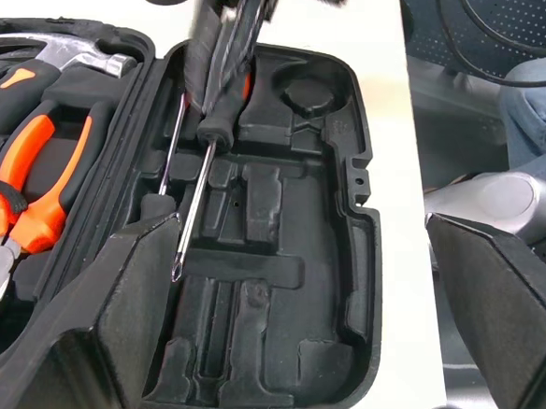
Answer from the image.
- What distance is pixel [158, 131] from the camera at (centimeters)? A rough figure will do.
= 23
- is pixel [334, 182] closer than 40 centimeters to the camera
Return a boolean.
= true
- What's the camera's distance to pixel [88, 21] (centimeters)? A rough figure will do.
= 27
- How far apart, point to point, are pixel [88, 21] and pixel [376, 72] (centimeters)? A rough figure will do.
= 23
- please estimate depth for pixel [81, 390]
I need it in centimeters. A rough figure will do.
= 6
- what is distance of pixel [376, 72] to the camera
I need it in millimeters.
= 319
